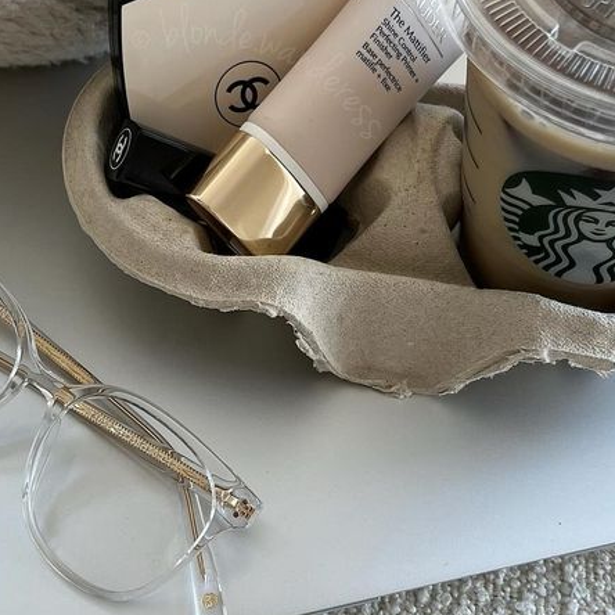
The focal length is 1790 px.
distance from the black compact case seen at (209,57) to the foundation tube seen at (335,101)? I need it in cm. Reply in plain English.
The distance separating the black compact case seen at (209,57) and the foundation tube seen at (335,101) is roughly 4.3 centimetres.
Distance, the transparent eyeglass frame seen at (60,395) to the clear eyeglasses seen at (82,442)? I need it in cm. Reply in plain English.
The 3D distance between the transparent eyeglass frame seen at (60,395) and the clear eyeglasses seen at (82,442) comes to 1.6 centimetres.
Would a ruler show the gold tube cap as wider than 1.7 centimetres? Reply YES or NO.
YES
